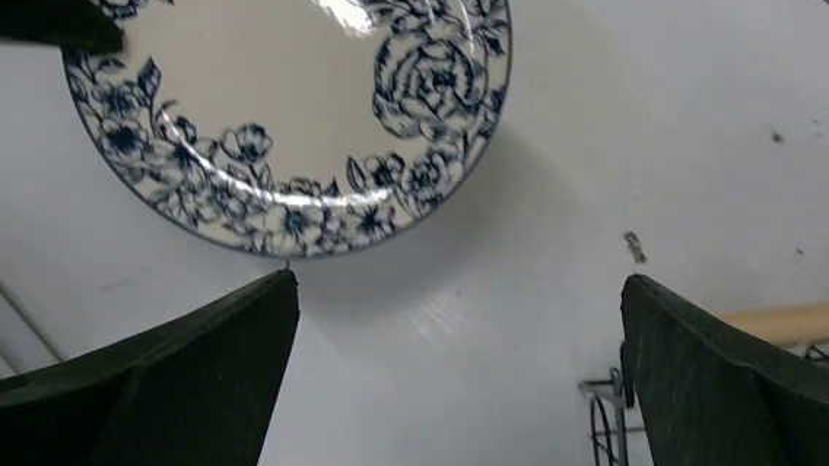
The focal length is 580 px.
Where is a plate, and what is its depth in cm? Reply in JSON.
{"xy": [299, 98], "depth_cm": 28.8}
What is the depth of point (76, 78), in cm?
27.2
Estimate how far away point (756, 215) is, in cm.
49.4
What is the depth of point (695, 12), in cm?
53.6
